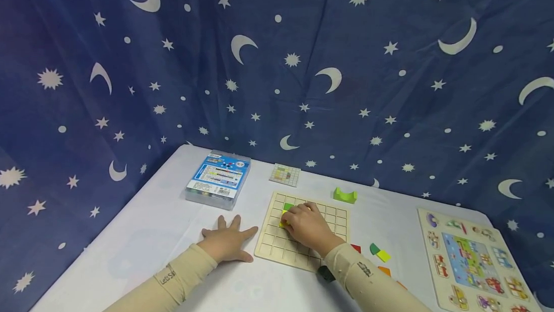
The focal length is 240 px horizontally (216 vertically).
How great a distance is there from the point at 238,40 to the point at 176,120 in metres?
0.344

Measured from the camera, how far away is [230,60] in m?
0.569

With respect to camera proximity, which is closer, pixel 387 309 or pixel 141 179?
pixel 387 309

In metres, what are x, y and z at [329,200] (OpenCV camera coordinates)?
(0.154, 0.145, 0.709)

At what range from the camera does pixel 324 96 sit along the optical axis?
0.601m

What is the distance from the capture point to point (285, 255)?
55.2 cm

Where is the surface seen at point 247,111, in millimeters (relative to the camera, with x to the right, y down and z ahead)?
(-83, -134, 664)

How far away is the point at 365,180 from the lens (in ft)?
2.587

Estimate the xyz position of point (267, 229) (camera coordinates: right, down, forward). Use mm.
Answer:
(-25, 207, 597)

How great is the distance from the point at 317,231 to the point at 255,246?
161 millimetres

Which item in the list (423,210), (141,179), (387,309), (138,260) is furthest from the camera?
(423,210)

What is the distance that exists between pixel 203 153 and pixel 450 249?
76.5 cm

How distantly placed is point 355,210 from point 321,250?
253mm

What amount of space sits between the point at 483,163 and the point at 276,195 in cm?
56.9

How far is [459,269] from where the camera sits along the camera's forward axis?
0.600m

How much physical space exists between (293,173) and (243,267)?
36.4cm

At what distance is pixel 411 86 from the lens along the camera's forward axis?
0.571 m

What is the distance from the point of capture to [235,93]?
632 millimetres

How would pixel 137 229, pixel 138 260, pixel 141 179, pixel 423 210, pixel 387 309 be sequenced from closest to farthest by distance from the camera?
1. pixel 387 309
2. pixel 138 260
3. pixel 137 229
4. pixel 141 179
5. pixel 423 210

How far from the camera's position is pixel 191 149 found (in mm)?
787

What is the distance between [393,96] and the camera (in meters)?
0.595

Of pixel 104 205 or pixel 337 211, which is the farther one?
pixel 337 211

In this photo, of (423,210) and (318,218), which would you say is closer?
(318,218)
